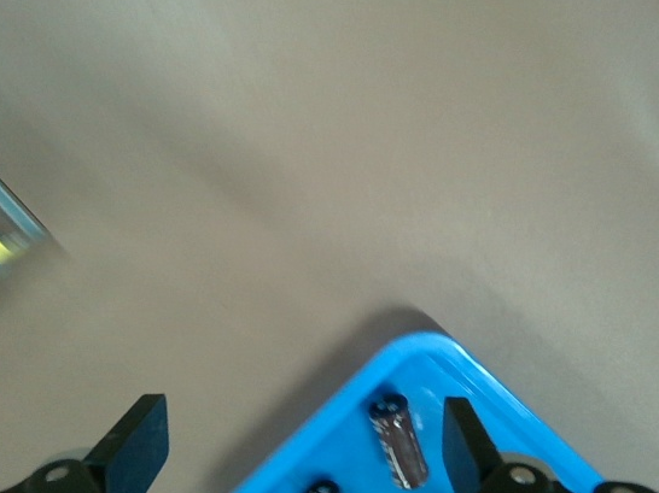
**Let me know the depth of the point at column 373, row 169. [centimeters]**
It's about 31.3 cm away.

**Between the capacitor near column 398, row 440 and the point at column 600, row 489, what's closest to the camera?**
Going with the point at column 600, row 489.

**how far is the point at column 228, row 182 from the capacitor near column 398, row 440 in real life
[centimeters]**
21.0 cm or so.

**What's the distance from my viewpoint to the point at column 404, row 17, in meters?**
It's roughly 0.295 m from the lens.

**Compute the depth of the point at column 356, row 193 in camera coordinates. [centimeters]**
It's about 31.6 cm away.

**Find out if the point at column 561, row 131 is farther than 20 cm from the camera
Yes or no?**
Yes.

